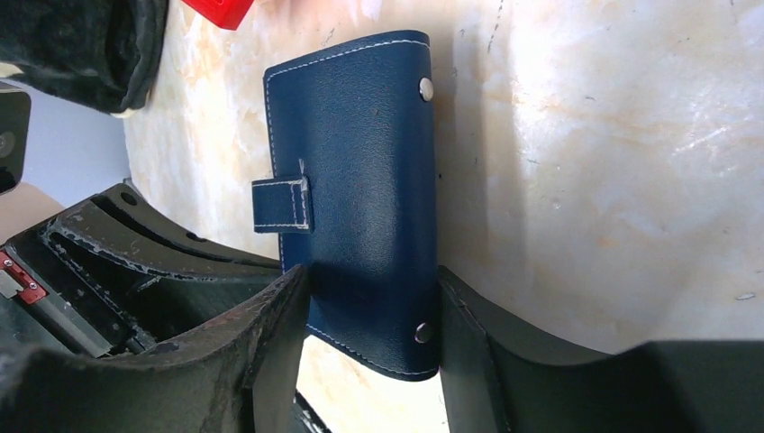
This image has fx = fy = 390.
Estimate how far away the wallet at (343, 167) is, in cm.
13.2
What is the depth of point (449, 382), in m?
0.122
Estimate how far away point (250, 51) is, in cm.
23.5
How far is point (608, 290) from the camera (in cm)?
10.6
